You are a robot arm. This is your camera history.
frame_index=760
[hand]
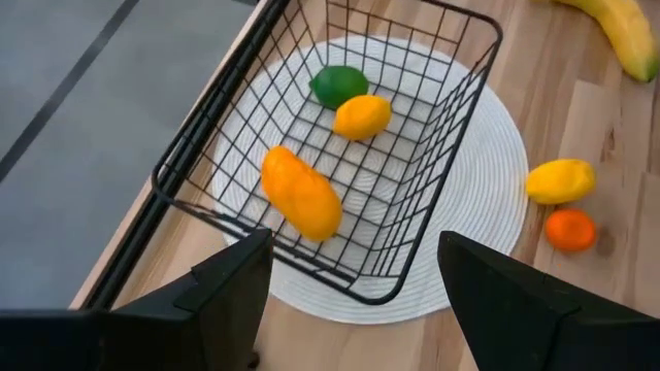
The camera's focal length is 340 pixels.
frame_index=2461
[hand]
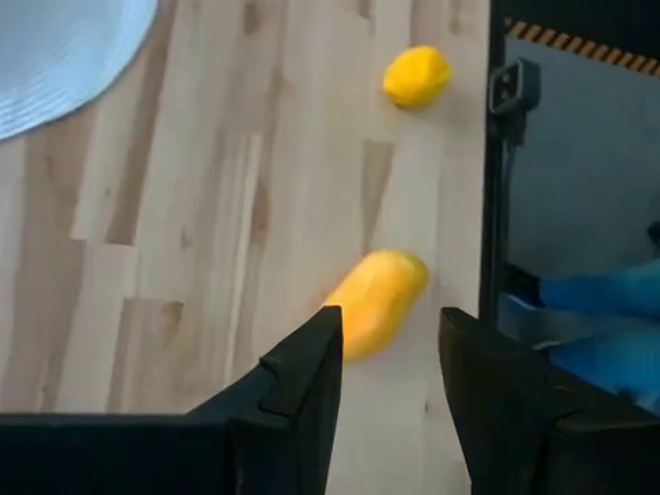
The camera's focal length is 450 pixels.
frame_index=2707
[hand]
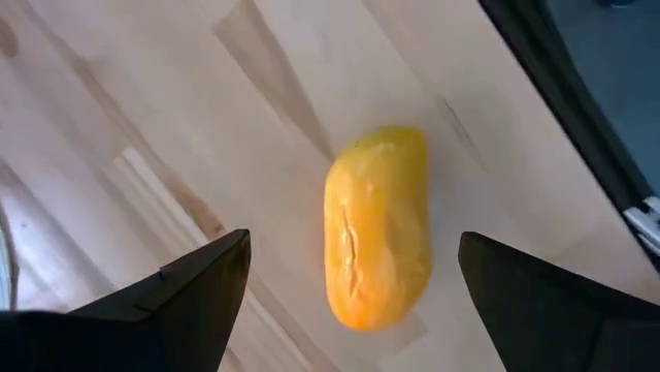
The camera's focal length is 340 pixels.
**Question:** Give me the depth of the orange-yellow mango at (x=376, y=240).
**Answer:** about 0.164 m

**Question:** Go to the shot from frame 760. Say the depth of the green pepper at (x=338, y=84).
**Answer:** about 0.394 m

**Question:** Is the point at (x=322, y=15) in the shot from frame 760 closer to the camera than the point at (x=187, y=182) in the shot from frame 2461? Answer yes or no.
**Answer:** no

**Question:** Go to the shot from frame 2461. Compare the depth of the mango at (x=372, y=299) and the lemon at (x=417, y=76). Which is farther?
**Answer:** the lemon

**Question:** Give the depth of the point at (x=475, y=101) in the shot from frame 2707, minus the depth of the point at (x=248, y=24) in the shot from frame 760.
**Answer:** -0.290 m

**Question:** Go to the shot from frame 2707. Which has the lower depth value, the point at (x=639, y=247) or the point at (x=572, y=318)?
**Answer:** the point at (x=572, y=318)

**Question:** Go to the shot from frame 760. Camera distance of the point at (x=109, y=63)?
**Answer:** about 1.627 m

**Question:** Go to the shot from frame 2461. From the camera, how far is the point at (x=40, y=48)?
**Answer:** about 0.359 m

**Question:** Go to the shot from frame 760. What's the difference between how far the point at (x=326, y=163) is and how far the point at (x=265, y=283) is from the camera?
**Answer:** about 0.307 m

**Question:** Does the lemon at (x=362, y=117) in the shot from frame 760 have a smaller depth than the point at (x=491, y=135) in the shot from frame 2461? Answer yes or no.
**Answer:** yes

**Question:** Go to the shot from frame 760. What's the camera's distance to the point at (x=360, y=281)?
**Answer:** about 0.355 m

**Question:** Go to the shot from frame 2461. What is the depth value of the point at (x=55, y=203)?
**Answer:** about 0.346 m

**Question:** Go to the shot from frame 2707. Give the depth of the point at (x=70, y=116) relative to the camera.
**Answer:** about 0.226 m

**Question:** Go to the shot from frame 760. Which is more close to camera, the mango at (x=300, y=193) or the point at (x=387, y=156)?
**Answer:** the mango at (x=300, y=193)

